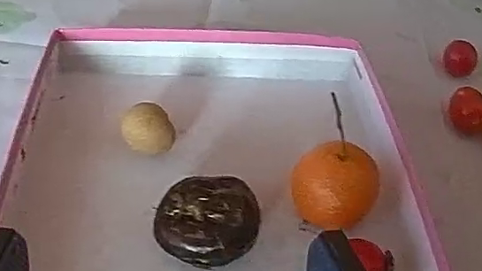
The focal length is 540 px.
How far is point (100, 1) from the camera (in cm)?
39.9
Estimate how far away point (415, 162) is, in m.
0.28
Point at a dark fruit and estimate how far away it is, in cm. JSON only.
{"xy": [208, 220], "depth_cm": 22.0}
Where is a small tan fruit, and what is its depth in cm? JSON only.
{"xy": [148, 127], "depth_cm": 26.6}
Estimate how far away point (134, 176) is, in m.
0.27
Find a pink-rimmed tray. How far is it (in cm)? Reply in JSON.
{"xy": [64, 42], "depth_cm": 32.1}
